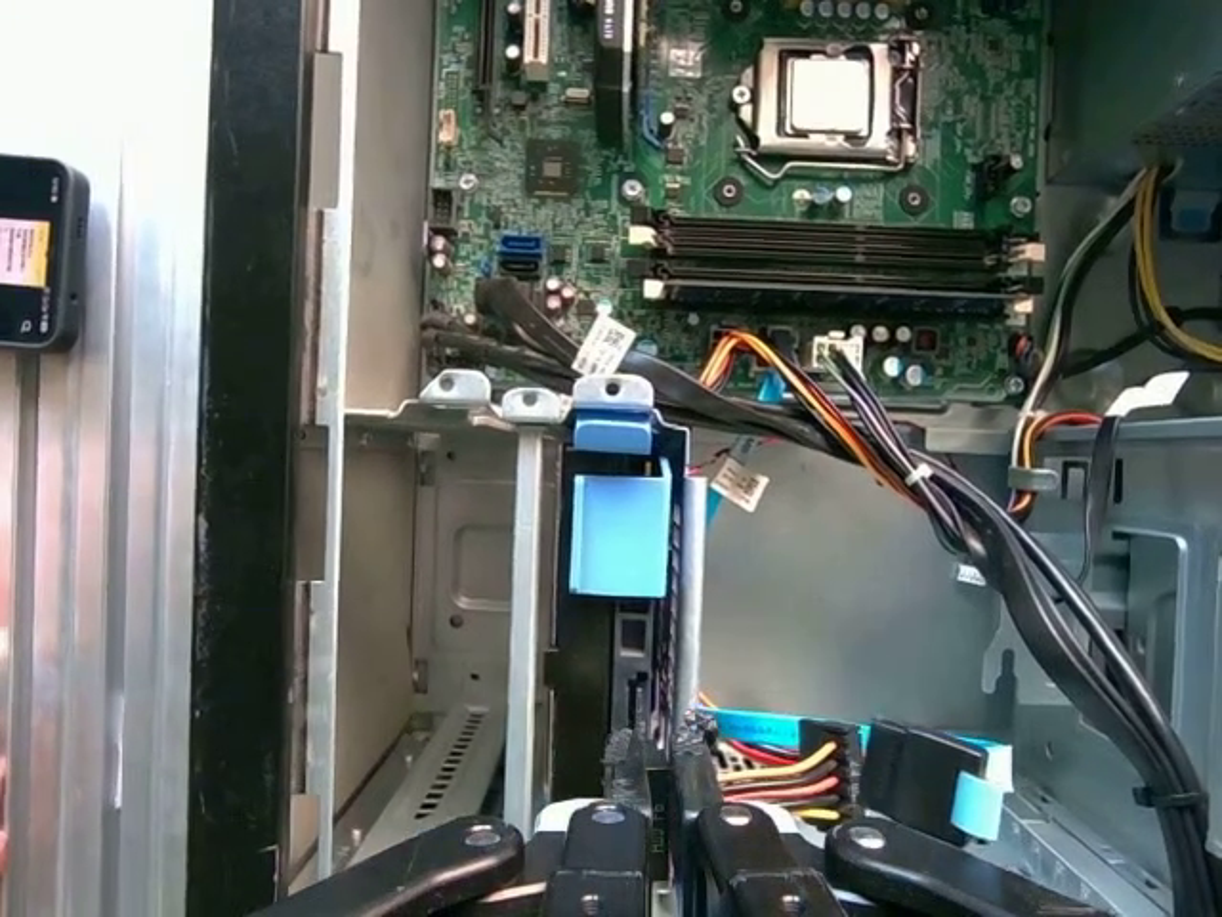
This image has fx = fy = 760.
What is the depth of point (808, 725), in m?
0.191
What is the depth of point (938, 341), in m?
0.299
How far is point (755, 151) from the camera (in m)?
0.300
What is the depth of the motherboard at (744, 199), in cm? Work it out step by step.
Physical size ≈ 24.2 cm
Endpoints: (432, 196), (1038, 203)
Size in pixels = √((1038 - 432)² + (203 - 196)²) = 606 px
Distance from the camera = focal length · physical size / size in pixels = 760 · 24.2 / 606 = 30.3 cm
